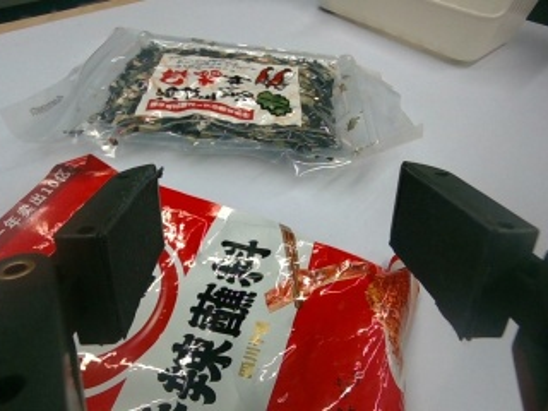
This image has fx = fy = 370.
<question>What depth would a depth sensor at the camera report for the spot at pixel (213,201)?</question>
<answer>8.9 inches</answer>
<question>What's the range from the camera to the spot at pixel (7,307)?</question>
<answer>2.4 inches</answer>
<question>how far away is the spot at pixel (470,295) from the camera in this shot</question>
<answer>3.3 inches</answer>
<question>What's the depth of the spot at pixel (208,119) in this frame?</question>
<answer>10.0 inches</answer>
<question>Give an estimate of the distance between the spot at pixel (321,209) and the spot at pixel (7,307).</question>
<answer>7.4 inches</answer>
